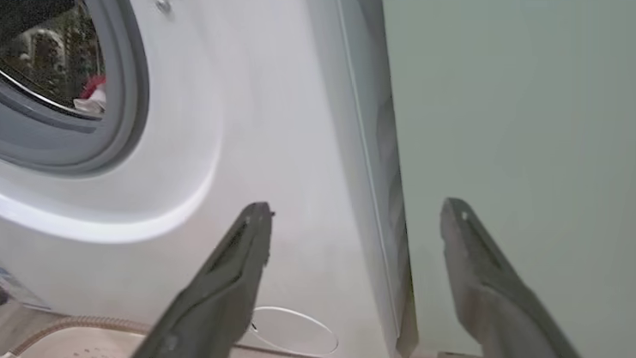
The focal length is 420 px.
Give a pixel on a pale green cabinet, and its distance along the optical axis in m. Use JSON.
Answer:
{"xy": [619, 94], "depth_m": 0.205}

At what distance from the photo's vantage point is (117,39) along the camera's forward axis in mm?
293

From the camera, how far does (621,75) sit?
198mm

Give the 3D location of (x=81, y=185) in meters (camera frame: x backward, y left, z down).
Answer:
(-0.442, 0.240, 0.006)

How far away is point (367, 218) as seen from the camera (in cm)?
33.6

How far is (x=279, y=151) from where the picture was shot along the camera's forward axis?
299 millimetres

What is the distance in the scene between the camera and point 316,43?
9.16 inches

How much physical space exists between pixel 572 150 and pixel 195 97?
0.255m

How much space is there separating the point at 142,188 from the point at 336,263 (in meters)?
0.200

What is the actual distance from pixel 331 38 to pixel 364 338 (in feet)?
1.150

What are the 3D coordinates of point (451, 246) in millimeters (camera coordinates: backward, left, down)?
(-89, -29, 15)

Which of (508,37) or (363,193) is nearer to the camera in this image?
(508,37)

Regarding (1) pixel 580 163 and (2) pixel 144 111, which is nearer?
(1) pixel 580 163

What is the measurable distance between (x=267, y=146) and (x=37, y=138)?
28.7 cm

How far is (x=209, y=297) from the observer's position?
76 mm

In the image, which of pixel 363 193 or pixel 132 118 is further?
pixel 132 118

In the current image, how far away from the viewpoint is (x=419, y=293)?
38.1cm

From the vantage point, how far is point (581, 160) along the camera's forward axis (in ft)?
0.788
